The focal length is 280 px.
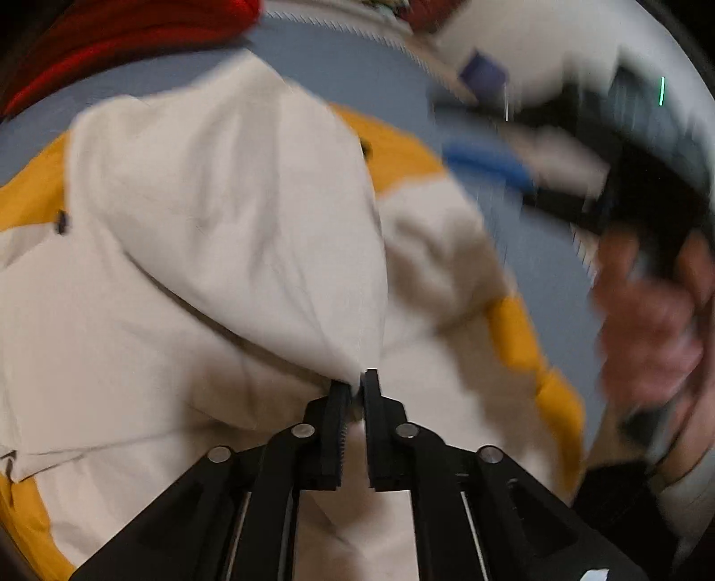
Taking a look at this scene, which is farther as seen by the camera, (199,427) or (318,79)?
(318,79)

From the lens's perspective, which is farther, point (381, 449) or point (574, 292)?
point (574, 292)

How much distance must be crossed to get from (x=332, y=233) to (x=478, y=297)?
0.17 meters

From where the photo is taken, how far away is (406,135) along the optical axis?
0.37 metres

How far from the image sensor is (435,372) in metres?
0.20

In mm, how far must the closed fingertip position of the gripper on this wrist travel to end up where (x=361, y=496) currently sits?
82

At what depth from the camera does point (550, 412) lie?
233 mm

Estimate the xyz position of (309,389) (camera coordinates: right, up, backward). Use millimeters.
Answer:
(-22, -41, -121)

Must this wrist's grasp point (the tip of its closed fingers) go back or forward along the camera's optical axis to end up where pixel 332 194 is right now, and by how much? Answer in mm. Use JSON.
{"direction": "forward", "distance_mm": 35}

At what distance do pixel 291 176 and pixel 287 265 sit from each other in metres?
0.07

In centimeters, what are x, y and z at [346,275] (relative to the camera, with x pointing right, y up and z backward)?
(-0.5, 1.4, -14.8)

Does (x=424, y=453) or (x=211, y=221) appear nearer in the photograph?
(x=424, y=453)

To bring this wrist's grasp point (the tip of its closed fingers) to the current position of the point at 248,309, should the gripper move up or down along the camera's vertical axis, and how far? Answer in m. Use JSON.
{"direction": "up", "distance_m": 0.032}

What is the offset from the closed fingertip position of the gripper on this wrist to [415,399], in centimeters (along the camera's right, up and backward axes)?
(4.2, -3.4, -5.2)

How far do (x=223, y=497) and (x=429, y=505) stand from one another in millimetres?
49

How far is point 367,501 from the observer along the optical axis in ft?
0.44

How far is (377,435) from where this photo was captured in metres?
0.08

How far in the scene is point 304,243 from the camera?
0.14m

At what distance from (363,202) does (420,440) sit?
0.486 feet

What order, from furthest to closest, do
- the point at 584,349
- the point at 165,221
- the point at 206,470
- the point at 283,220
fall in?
the point at 584,349 → the point at 283,220 → the point at 165,221 → the point at 206,470

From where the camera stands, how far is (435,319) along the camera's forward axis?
0.22 m

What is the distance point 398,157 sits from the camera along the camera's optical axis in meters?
0.31

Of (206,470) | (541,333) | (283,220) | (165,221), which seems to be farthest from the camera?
(541,333)

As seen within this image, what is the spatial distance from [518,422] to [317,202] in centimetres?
25.7

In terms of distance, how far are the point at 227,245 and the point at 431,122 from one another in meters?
0.53

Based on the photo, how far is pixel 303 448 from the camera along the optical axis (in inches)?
2.77

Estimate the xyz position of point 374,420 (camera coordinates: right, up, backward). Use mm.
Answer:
(6, -40, -86)
